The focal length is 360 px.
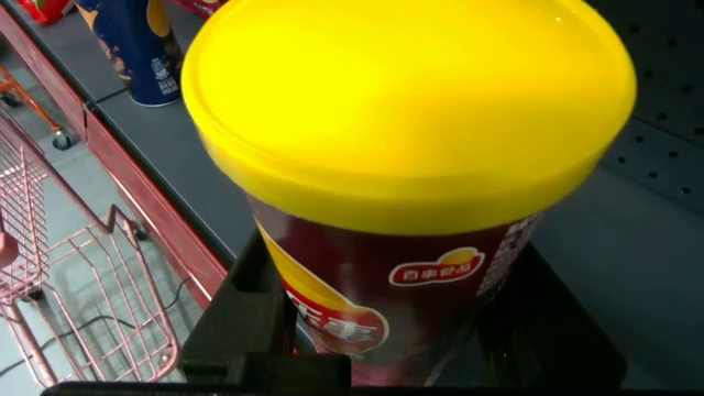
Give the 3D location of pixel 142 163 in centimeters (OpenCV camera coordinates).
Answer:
(-19.7, -3.4, 33.9)

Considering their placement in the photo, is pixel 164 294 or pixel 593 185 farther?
pixel 164 294

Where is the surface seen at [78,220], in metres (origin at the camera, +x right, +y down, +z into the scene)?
(-1.036, 0.080, 1.367)

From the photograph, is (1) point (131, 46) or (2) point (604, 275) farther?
(1) point (131, 46)

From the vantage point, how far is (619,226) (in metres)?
0.290

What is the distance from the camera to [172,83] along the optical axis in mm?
361

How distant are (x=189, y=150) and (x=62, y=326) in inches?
48.28

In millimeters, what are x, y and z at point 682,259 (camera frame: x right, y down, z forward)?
(245, 45, 274)

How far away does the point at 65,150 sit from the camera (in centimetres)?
161.0

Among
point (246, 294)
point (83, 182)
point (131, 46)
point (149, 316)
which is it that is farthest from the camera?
point (83, 182)

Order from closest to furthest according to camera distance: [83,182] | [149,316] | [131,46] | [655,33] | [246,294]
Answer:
[246,294]
[655,33]
[131,46]
[149,316]
[83,182]

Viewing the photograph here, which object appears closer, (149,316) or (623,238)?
(623,238)

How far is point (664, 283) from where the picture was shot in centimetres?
26.2

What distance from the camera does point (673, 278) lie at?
26.4 centimetres

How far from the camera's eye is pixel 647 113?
0.288 meters

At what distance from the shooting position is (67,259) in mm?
1271

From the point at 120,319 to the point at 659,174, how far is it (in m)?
1.378

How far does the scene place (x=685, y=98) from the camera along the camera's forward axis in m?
0.268

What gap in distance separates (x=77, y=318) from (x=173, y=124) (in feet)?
3.852

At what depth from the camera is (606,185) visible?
31.5 cm

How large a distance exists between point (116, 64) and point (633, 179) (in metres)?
0.475

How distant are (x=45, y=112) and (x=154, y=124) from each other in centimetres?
200.4

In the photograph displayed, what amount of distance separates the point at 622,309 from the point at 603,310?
1.3cm
